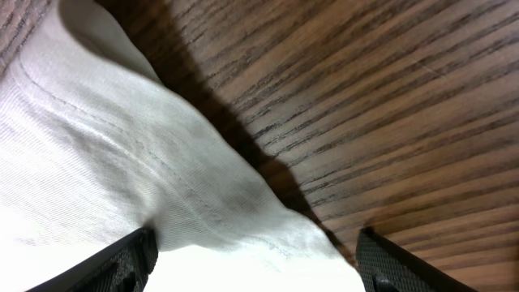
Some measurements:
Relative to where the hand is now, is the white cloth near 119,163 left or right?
left
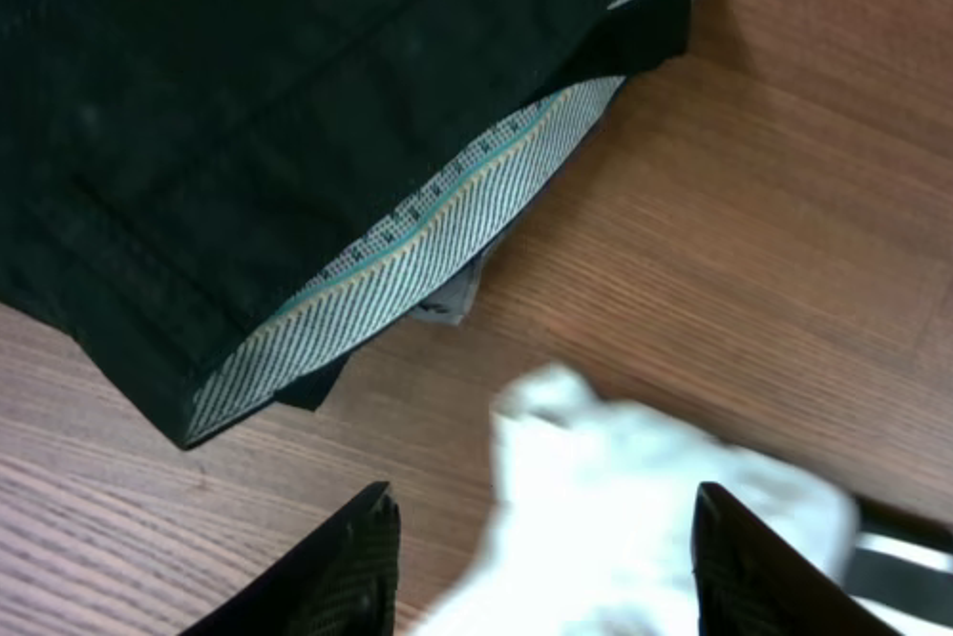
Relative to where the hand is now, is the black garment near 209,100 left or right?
left
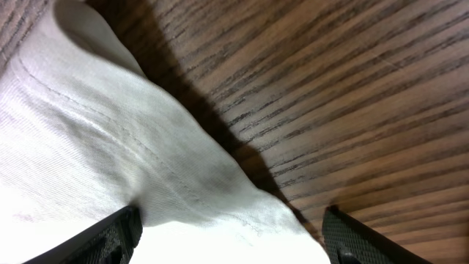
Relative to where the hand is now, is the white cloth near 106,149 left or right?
left
